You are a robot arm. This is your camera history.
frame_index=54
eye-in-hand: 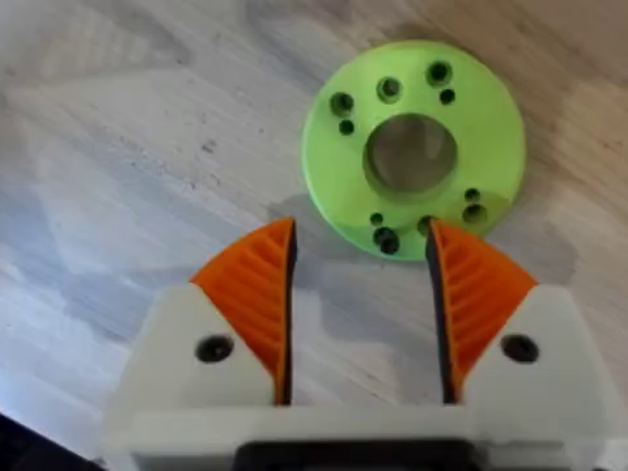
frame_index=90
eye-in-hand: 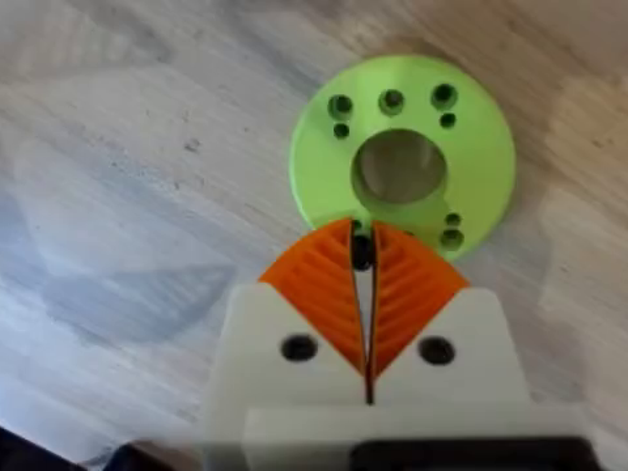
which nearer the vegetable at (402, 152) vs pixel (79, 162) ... vegetable at (402, 152)
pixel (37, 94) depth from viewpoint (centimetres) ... 22.5
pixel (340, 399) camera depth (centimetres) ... 12.2
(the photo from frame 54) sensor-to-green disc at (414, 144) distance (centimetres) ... 20.3
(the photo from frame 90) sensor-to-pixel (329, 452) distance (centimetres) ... 10.8
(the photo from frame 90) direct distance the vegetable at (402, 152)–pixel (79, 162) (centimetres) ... 15.2
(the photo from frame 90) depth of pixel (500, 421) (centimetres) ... 10.9
